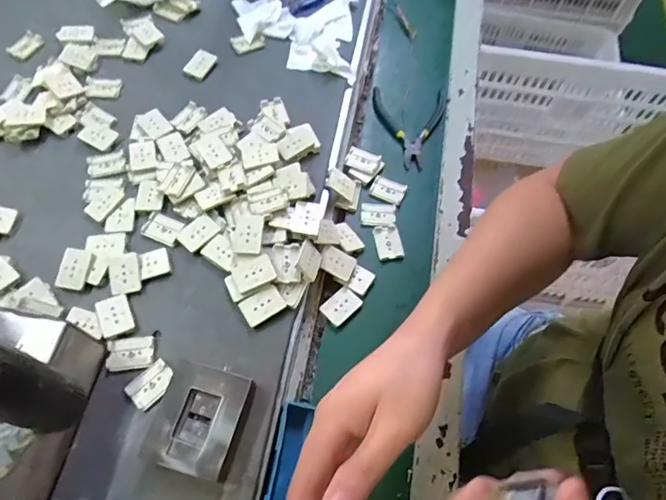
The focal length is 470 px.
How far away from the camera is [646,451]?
310mm

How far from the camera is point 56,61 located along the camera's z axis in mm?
541

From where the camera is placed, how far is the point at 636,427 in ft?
1.060

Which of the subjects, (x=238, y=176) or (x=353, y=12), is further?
(x=353, y=12)

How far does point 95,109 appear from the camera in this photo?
0.526m

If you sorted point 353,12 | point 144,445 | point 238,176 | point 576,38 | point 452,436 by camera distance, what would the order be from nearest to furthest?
1. point 144,445
2. point 452,436
3. point 238,176
4. point 353,12
5. point 576,38

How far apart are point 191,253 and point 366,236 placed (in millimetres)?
183

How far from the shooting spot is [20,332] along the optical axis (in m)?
0.347

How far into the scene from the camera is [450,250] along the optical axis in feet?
1.678

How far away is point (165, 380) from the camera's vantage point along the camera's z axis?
0.407 meters

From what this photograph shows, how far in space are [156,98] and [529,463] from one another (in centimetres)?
53.7

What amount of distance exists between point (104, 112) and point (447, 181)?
0.397m

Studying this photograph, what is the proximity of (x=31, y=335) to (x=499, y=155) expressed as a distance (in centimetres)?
99.0

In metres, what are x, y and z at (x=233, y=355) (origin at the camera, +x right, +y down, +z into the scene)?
(-0.089, 0.094, 0.419)

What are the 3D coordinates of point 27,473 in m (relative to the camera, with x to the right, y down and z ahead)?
(-0.219, 0.160, 0.339)

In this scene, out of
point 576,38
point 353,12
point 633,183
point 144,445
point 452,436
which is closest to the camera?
point 633,183

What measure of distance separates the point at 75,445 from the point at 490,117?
943mm

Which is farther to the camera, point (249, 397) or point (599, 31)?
point (599, 31)

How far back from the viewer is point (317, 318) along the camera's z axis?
48.4 cm

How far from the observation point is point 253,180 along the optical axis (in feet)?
1.573

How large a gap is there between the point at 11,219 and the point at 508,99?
0.895m

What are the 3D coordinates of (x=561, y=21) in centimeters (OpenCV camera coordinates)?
(77.5, -77.5, 160.5)

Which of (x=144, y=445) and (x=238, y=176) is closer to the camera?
(x=144, y=445)
